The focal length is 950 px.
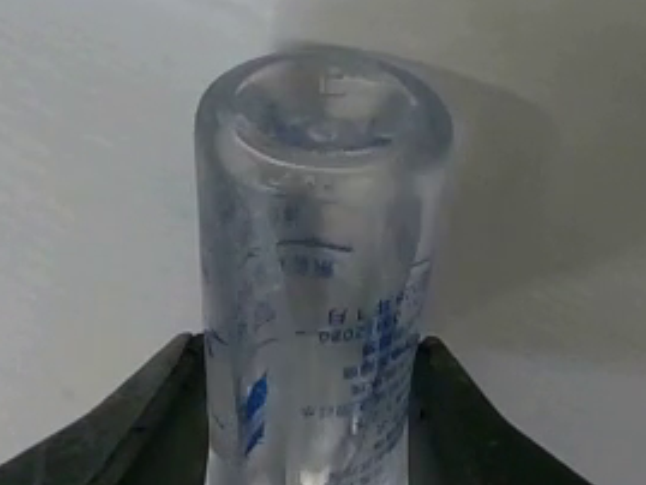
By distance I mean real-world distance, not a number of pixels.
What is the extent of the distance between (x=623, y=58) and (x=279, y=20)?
0.148ft

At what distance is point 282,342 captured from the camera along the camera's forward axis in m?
0.124

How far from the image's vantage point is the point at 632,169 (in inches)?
4.98

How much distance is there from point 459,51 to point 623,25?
21mm

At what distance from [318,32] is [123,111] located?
0.035 m

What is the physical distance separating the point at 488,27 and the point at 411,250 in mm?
30

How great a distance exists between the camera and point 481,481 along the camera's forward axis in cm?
8.7

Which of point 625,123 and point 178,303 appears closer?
point 625,123

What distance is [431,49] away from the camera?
12.4 centimetres

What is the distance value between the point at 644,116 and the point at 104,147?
81 millimetres

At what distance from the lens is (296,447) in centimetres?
13.4

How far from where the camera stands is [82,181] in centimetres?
15.4

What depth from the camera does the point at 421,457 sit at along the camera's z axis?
115 mm

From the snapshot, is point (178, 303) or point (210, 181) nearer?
point (210, 181)

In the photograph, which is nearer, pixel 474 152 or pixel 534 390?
pixel 474 152

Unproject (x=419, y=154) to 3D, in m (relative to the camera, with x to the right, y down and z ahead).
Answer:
(0.012, -0.011, 0.113)

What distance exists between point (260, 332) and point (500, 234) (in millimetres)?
40

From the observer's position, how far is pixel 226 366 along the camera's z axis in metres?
0.132

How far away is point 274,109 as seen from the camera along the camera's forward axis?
0.379 feet

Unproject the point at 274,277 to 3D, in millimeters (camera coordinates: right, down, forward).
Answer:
(-6, 4, 118)

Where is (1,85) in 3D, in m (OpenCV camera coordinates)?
(-0.050, -0.024, 0.146)
